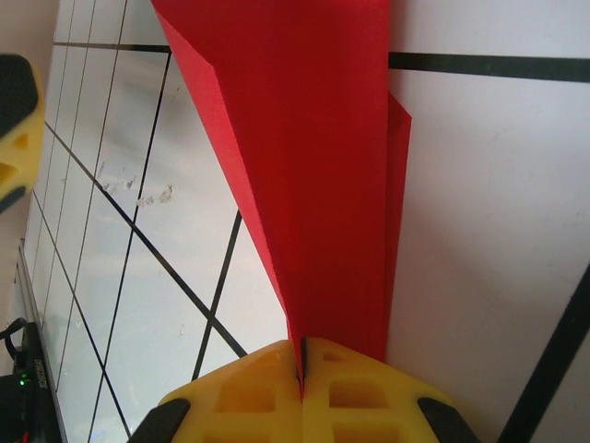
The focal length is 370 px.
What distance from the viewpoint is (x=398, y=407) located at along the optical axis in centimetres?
6.0

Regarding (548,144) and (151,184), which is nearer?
(548,144)

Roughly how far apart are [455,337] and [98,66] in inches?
13.19

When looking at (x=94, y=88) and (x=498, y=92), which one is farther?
(x=94, y=88)

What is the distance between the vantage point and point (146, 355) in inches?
7.39

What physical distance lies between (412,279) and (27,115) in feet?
0.345

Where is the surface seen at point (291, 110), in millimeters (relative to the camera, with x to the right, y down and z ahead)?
(-1, -27, 86)

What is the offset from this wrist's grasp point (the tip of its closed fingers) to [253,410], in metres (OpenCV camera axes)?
(-0.010, 0.003, -0.020)

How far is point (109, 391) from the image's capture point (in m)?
0.225

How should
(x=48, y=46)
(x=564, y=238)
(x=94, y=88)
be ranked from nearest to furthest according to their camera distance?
(x=564, y=238) < (x=94, y=88) < (x=48, y=46)

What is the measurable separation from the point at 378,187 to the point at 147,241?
0.496ft

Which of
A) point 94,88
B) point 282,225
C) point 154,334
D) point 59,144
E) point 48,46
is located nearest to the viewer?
point 282,225

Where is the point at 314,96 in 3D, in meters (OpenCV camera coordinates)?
(0.005, -0.030, 0.086)

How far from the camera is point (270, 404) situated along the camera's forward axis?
7.1 cm

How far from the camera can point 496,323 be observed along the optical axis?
69mm

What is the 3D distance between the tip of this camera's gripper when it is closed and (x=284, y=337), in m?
0.020

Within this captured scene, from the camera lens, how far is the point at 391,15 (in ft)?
0.299

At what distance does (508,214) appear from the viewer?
69 mm

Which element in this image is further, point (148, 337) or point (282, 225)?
point (148, 337)

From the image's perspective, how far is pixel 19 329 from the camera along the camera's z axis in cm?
43.8

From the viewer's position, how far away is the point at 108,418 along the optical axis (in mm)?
223

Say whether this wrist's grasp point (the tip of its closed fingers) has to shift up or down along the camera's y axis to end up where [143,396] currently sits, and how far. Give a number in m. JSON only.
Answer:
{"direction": "down", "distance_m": 0.054}

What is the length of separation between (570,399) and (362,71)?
76 mm

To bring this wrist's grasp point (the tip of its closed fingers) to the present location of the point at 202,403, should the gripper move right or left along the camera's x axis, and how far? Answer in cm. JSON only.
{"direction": "left", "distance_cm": 1.8}

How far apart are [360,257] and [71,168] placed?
1.153ft

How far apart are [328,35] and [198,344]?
12.3cm

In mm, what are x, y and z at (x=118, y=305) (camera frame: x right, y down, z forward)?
(-109, 50, 223)
